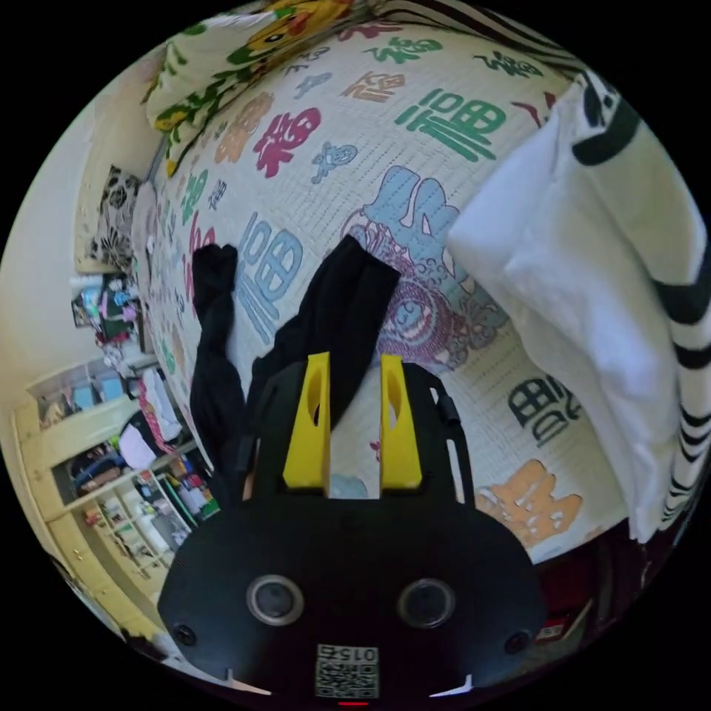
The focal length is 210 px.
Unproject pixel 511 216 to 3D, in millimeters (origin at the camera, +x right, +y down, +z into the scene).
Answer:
(87, -82, 82)

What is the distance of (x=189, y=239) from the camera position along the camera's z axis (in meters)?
0.402

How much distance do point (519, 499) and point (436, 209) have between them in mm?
342

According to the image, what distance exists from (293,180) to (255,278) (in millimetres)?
160

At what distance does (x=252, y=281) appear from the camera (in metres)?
0.298

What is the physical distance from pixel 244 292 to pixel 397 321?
0.270m

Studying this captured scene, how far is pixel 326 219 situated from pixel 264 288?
0.139 metres

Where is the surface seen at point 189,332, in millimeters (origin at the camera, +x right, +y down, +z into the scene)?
(-497, -87, 497)

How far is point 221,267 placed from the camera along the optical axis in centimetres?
30.0

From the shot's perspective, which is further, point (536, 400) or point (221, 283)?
point (221, 283)

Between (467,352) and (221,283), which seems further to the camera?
(221,283)

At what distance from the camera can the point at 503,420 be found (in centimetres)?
17.7

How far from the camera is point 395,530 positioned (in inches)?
1.68

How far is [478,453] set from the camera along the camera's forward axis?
7.71 inches

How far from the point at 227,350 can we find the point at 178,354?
1.653ft

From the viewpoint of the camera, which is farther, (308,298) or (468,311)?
(308,298)

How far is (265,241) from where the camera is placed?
0.267 meters

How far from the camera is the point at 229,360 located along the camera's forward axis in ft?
1.266

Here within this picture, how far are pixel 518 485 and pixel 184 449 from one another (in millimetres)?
3216

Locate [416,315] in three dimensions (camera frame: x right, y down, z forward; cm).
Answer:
(5.7, -4.5, 19.6)

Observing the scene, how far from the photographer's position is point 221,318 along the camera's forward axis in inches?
13.19
